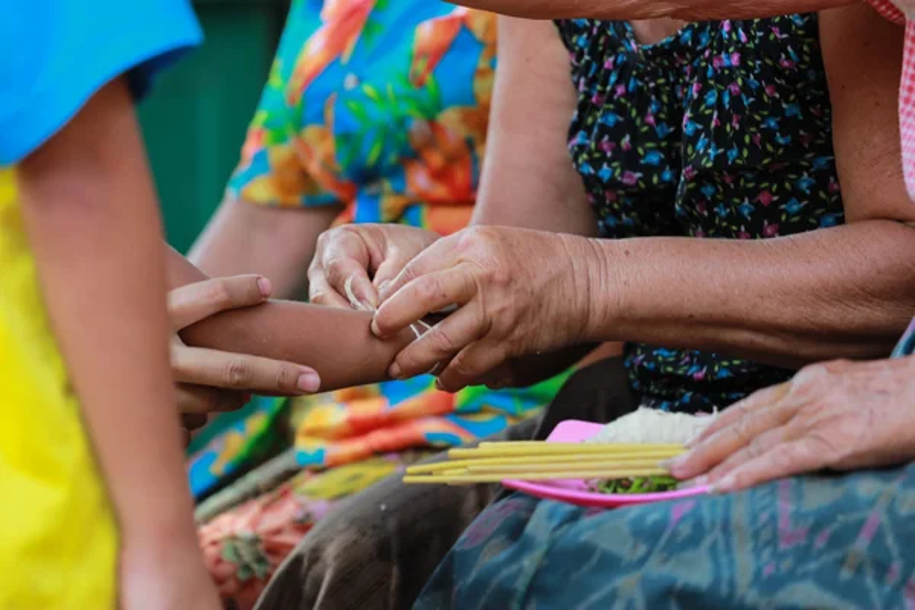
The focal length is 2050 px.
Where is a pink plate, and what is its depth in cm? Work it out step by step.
Pixel: (580, 485)
Edge pixels: (504, 481), (706, 493)
Size in the image = sqrt((706 - 504)^2 + (493 - 481)^2) = 202 px
True size: about 13.2 cm
Distance = focal length * true size / size in the image = 2050 * 13.2 / 202 = 134.0 cm
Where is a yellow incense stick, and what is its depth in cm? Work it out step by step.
Pixel: (537, 475)
Edge pixels: (406, 481), (665, 471)
Size in the image = sqrt((665 - 406)^2 + (481 - 471)^2) = 259 px
True size: about 16.6 cm
Distance = focal length * true size / size in the image = 2050 * 16.6 / 259 = 131.4 cm
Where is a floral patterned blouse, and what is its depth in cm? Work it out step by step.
Pixel: (702, 159)
Edge pixels: (705, 22), (705, 409)
Size in the image = 409 - 22 = 387 px
True size: about 29.8 cm
Distance = focal length * true size / size in the image = 2050 * 29.8 / 387 = 157.9 cm
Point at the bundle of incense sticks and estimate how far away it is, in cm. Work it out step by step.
Pixel: (545, 462)
Edge pixels: (407, 468), (685, 450)
Size in the image = sqrt((685 - 407)^2 + (468 - 450)^2) = 279 px
True size: about 18.1 cm
Distance = focal length * true size / size in the image = 2050 * 18.1 / 279 = 133.0 cm
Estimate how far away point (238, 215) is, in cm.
208.4
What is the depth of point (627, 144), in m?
1.640
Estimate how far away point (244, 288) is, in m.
1.409
